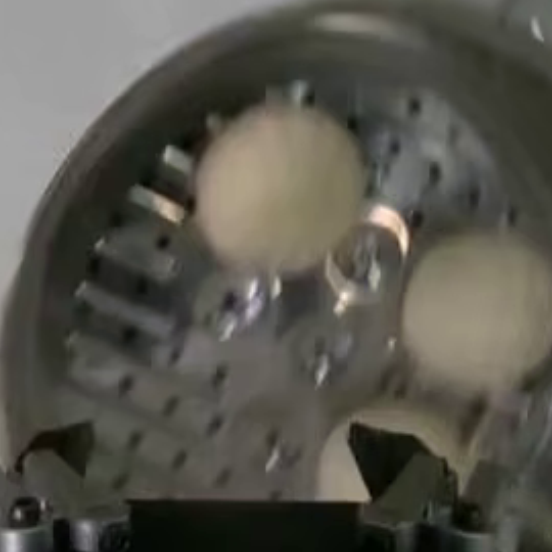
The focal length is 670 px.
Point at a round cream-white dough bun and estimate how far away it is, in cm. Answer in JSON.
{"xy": [281, 172], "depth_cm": 27.4}
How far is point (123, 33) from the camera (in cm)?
44.3
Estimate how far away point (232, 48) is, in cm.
24.5
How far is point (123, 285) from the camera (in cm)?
31.5
